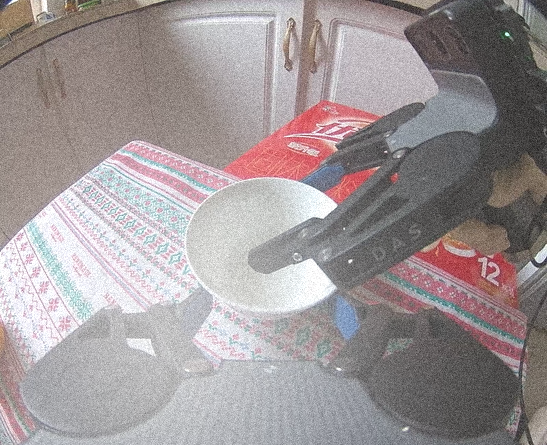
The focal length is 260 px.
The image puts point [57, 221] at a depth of twenty-three centimetres.
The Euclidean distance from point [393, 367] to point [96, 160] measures one hundred two centimetres.
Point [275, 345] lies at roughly sixteen centimetres from the camera.
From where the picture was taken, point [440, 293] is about nineteen centimetres away.
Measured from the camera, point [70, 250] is twenty centimetres away.
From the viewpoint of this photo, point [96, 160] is seventy-six centimetres away.
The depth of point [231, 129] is seventy-eight centimetres.
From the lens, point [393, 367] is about five centimetres away.
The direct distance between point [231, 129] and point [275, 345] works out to seventy-six centimetres.
